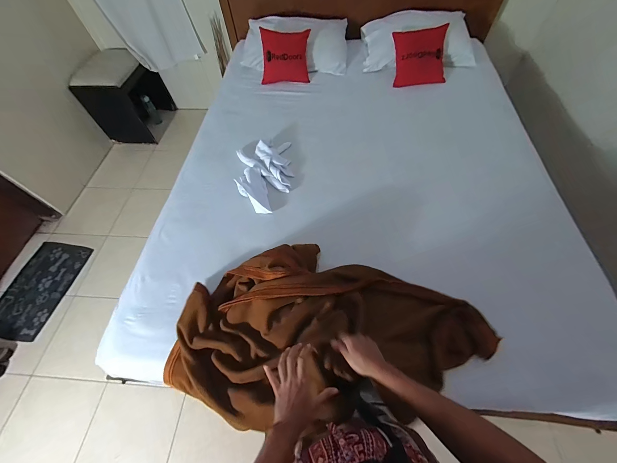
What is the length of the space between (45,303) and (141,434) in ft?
3.164

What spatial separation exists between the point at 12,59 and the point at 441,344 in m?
2.735

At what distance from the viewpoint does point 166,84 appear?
2.263 m

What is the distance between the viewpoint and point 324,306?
693mm

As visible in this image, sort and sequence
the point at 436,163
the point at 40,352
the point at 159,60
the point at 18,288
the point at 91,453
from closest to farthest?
the point at 436,163 → the point at 91,453 → the point at 40,352 → the point at 18,288 → the point at 159,60

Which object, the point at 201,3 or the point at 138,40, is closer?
the point at 201,3

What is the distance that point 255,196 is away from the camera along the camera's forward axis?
1.027 meters

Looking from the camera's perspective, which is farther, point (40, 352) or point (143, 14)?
point (143, 14)

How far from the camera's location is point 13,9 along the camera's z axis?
62.12 inches

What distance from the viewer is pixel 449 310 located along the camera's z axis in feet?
2.412

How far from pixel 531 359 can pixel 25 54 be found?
311.6cm

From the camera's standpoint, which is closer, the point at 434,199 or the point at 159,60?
the point at 434,199

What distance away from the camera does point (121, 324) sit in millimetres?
835

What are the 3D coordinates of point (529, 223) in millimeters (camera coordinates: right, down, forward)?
(697, -26, 817)

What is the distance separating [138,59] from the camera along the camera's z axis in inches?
80.76

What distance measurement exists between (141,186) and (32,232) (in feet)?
2.751

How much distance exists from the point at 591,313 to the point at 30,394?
93.56 inches

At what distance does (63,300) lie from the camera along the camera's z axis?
152.6 cm

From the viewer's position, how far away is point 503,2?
5.372 ft

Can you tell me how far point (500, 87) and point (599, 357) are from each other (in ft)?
4.389

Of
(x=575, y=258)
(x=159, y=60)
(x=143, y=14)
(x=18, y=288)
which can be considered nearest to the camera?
(x=575, y=258)

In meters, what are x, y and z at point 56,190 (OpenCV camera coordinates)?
(-1.751, -0.288, 1.801)

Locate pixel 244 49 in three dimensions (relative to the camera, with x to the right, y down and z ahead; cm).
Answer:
(-39.5, -111.7, 159.0)
